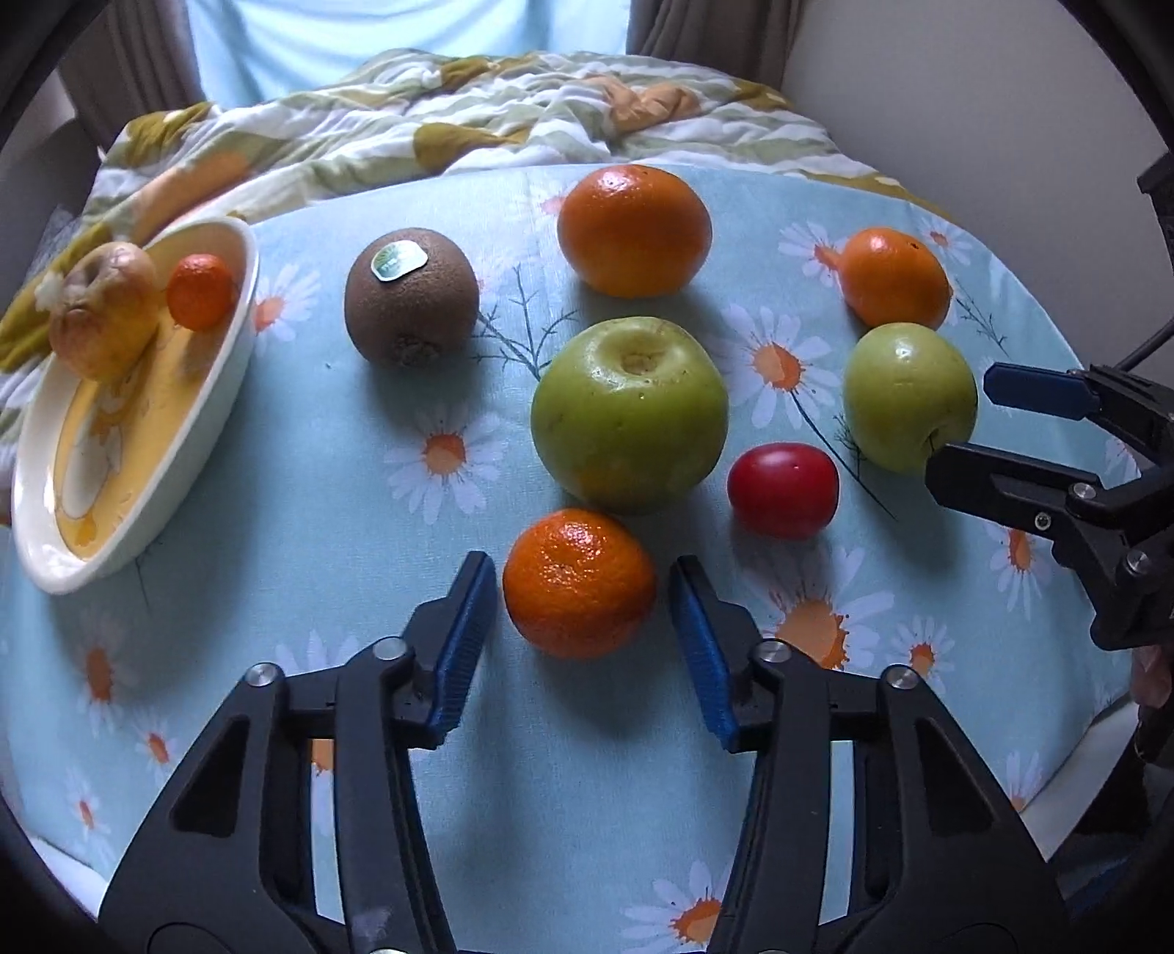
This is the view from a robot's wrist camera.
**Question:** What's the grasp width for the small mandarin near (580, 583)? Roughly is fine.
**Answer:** 4 centimeters

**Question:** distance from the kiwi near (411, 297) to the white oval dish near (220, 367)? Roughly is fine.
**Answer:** 7 centimeters

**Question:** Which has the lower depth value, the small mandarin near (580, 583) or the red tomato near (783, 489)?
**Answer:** the small mandarin

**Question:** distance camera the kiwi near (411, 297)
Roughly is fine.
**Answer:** 13 centimeters

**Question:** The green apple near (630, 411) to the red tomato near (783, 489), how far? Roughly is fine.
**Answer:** 5 centimeters

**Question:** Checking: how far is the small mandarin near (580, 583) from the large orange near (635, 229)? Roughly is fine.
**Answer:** 11 centimeters

